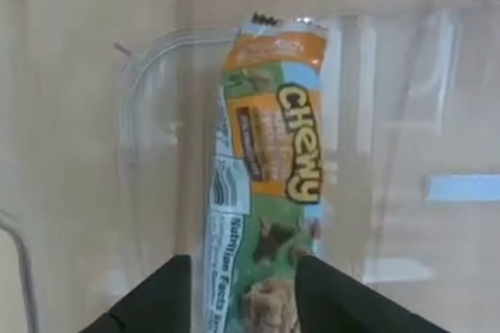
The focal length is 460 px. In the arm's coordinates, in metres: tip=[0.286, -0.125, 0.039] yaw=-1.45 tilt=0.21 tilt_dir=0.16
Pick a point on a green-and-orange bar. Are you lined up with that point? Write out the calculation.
Green-and-orange bar: pixel (263, 192)
Where the gripper would land: (232, 235)
Error right in the picture ~ 0.010 m
Error up in the picture ~ 0.014 m
Picture right, in the arm's axes = (cos(yaw), sin(yaw)) = (cos(-1.45), sin(-1.45)) = (0.121, -0.993)
Picture up, in the arm's axes = (-sin(yaw), cos(yaw)) = (0.993, 0.121)
Move = error right * picture right + error up * picture up = 0.010 * (0.121, -0.993) + 0.014 * (0.993, 0.121) = (0.015, -0.008) m
Target = tip + move = (0.286, -0.125) + (0.015, -0.008) = (0.301, -0.133) m
Length of the move = sqrt(0.015**2 + (-0.008)**2) = 0.017 m
Lined up (within 0.02 m)? 0.017 < 0.02, so yes
